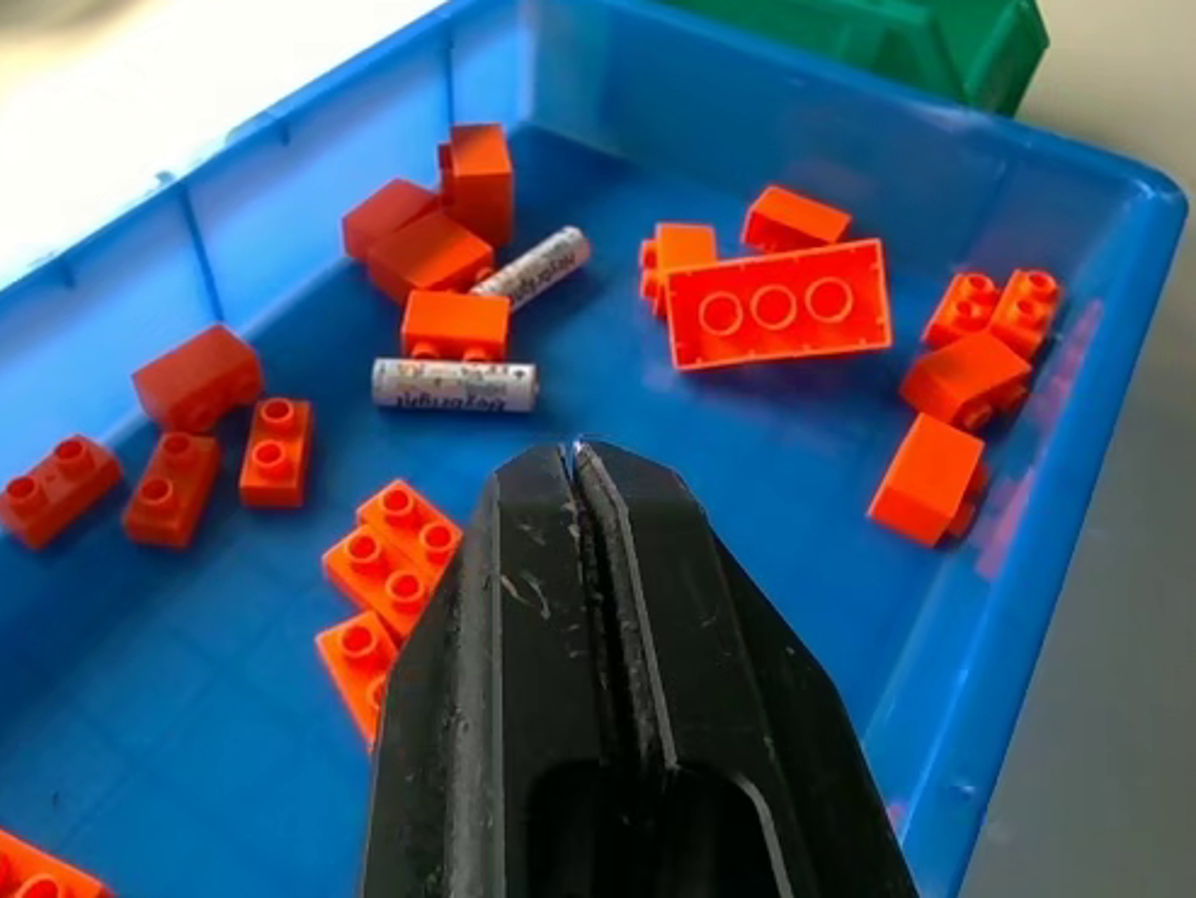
[INFO] length estimate for the orange bricks near column 775, row 302: 0.060 m
[INFO] the orange bricks near column 775, row 302 compared to the blue bin near column 1066, row 447, nearer: the blue bin
[INFO] width across the orange bricks near column 775, row 302: 0.031 m
